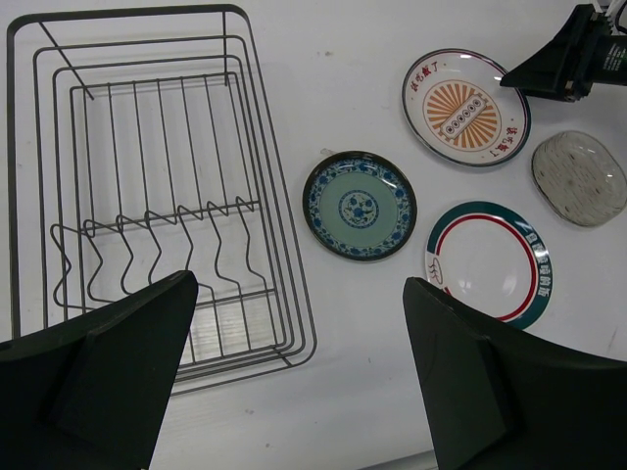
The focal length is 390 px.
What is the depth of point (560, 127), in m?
0.596
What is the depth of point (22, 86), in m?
0.492
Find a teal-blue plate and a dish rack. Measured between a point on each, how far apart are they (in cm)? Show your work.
Teal-blue plate: pixel (360, 210), depth ~ 50.8 cm
Dish rack: pixel (147, 171), depth ~ 48.3 cm
Gap across the image ~ 27.5 cm
Depth gap = 50.8 - 48.3 = 2.5 cm
Total distance = sqrt(gap across the image**2 + depth gap**2) = sqrt(27.5**2 + 2.5**2) = 27.6 cm
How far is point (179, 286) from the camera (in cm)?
13.5
